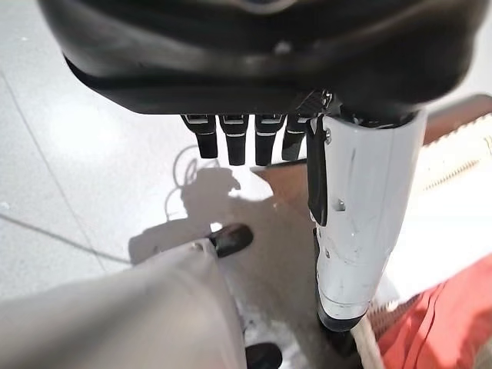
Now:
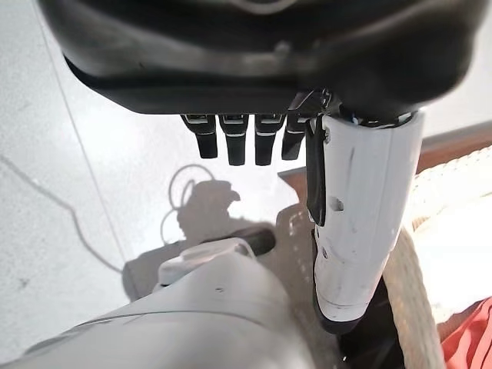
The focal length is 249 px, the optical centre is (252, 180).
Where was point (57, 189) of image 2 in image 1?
[28, 210]
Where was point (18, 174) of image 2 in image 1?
out of view
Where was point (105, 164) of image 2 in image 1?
[74, 179]
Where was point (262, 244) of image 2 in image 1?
[240, 240]
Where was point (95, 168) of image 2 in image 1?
[65, 185]
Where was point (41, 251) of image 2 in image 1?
[22, 272]
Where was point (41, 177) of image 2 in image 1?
[11, 200]
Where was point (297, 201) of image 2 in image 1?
[271, 196]
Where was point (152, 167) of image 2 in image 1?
[123, 177]
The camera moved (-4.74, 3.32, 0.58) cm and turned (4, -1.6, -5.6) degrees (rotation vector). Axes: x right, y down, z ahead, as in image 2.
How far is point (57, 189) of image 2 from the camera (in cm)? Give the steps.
Same point in image 1: (28, 210)
Lens distortion: small
Corrected for the turn = (28, 210) rotated by (-4, 1.6, 5.6) degrees = (36, 205)
Shift in x = 36 − 57 = -21 px
Pixels from centre = 36 − 252 = -216 px
Depth = (focal length × move right − pixels from centre × move ahead) ÷ shift = (249 × (-4.74) − (-216) × 0.58) ÷ (-21) = (-1180.26 − (-125.28)) ÷ (-21) = -1054.98 ÷ (-21) = 50.2 cm
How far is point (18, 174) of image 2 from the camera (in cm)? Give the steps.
Same point in image 1: out of view, so can't triangulate
Depth by eye ≈ 50.3 cm
